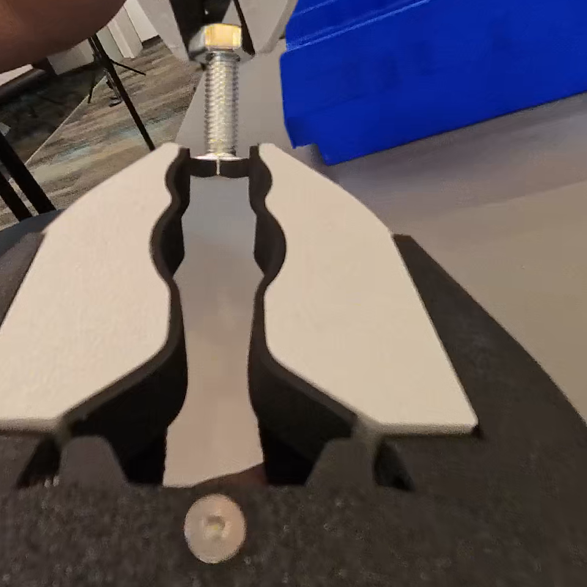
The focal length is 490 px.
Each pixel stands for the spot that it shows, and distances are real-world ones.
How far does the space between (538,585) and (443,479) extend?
0.041ft

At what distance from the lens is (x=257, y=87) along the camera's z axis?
1.877ft

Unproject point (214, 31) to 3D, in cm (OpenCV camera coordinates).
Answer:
(-2.2, -7.1, 12.0)

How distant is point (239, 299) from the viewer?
308 millimetres

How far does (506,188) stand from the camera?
0.306 m

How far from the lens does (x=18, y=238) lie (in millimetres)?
498

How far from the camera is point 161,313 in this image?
7.8cm

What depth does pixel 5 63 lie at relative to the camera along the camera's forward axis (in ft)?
1.145

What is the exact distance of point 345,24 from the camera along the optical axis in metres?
0.476

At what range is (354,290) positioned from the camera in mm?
86

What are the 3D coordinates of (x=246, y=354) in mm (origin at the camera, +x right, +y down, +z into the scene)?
(-28, 29, 275)

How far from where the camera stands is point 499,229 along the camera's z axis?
284mm

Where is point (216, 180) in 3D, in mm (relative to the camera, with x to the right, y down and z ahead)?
(-72, -105, 430)
